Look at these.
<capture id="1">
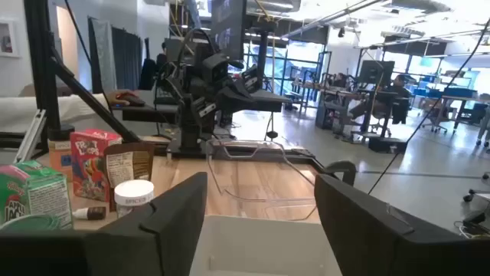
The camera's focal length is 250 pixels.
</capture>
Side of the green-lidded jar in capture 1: left.
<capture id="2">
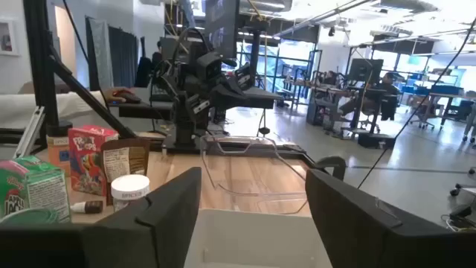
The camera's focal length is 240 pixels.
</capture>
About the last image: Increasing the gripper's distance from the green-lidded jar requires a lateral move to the right.
